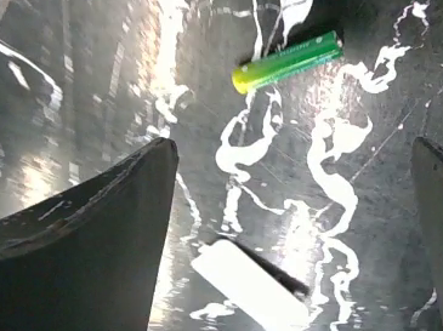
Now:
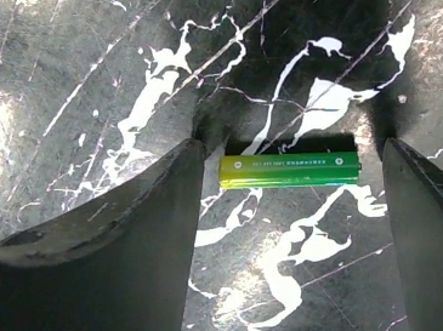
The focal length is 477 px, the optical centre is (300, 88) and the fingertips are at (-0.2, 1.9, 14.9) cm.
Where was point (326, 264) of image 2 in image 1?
[361, 152]
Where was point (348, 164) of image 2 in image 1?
[328, 40]
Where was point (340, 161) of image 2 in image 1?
[320, 40]
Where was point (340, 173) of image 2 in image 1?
[323, 50]
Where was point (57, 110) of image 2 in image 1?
[114, 71]
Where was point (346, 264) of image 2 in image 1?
[378, 148]
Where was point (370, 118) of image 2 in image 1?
out of view
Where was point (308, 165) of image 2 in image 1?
[297, 51]
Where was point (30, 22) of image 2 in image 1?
[77, 8]
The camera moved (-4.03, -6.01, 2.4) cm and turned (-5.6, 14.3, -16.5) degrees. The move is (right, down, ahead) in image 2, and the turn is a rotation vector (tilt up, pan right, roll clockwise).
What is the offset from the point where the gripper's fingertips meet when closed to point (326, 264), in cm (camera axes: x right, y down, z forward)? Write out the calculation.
In image 1: (361, 152)
Lens distortion: small
Corrected for the turn = (361, 152) rotated by (5.6, -14.3, 16.5) degrees = (229, 103)
Parallax in y = 103 − 264 = -161 px
Pixels from centre = 103 − 88 = 15 px
Depth = (focal length × move down − pixels from centre × move ahead) ÷ parallax = (477 × (-6.01) − 15 × 2.4) ÷ (-161) = (-2866.77 − 36) ÷ (-161) = -2902.77 ÷ (-161) = 18.0 cm
Right of the camera = (x − centre x) × depth ÷ focal length = (326 − 300) × 18.0 ÷ 477 = 1.0 cm
Down from the camera = (y − centre y) × depth ÷ focal length = (264 − 88) × 18.0 ÷ 477 = 6.6 cm
Offset = (right, down, depth) − fingertips = (1.0, 6.6, 18.0) − (-0.2, 1.9, 14.9) = (1.2, 4.7, 3.1) cm
Would the fingertips close on that exact spot? no
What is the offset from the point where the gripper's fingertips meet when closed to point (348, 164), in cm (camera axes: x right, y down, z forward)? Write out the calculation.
In image 1: (328, 40)
Lens distortion: small
Corrected for the turn = (328, 40) rotated by (5.6, -14.3, 16.5) degrees = (229, -15)
Parallax in y = -15 − 164 = -179 px
Pixels from centre = -15 − 88 = -103 px
Depth = (focal length × move down − pixels from centre × move ahead) ÷ parallax = (477 × (-6.01) − (-103) × 2.4) ÷ (-179) = (-2866.77 − (-247.2)) ÷ (-179) = -2619.57 ÷ (-179) = 14.6 cm
Right of the camera = (x − centre x) × depth ÷ focal length = (348 − 300) × 14.6 ÷ 477 = 1.5 cm
Down from the camera = (y − centre y) × depth ÷ focal length = (164 − 88) × 14.6 ÷ 477 = 2.3 cm
Offset = (right, down, depth) − fingertips = (1.5, 2.3, 14.6) − (-0.2, 1.9, 14.9) = (1.7, 0.4, -0.3) cm
Would the fingertips close on that exact spot? yes
